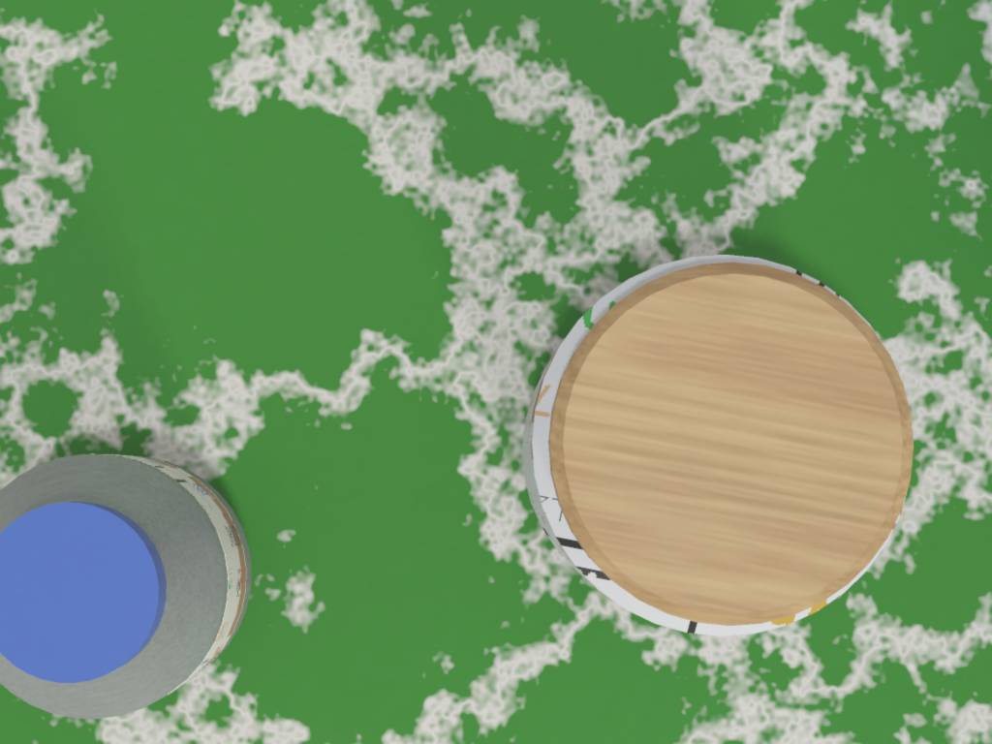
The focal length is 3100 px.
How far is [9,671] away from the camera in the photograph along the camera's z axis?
53.8 centimetres

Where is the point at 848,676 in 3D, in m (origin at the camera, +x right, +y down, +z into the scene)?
(0.070, 0.060, 0.614)

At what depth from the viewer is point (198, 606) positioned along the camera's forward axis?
0.538m

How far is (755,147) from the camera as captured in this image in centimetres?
61.8

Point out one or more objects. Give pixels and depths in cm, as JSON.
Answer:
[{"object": "bottle", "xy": [114, 582], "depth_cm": 51.4}]

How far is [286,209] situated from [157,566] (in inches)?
4.67

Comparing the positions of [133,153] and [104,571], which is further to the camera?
[133,153]

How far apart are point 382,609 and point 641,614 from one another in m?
0.118

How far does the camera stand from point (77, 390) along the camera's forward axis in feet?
2.019

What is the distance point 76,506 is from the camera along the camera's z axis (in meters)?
0.515

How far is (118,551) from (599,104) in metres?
0.157

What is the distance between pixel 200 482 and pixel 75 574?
8.3 cm

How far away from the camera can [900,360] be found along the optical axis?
61.7 centimetres

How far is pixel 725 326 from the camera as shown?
488 millimetres

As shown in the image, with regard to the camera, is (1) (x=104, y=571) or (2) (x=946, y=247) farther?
(2) (x=946, y=247)

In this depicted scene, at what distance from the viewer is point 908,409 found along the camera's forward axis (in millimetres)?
489

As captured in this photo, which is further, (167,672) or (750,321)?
(167,672)

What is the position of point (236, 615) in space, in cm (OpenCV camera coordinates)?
(-4.9, 4.6, 58.9)
